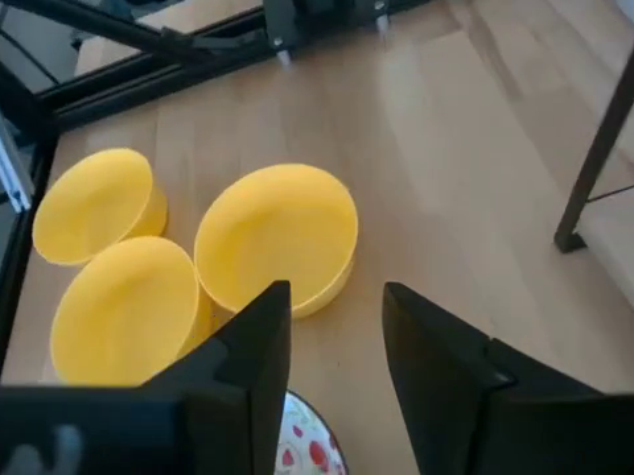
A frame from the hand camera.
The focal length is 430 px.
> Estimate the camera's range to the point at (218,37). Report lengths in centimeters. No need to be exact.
Roughly 48 cm.
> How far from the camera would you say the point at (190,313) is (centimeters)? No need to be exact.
Its depth is about 31 cm.
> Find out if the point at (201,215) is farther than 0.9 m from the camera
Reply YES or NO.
NO.
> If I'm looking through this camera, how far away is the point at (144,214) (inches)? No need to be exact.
14 in, roughly.
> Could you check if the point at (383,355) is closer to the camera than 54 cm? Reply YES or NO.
YES.
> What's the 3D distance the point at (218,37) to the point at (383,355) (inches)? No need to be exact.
Straight line: 15 in.
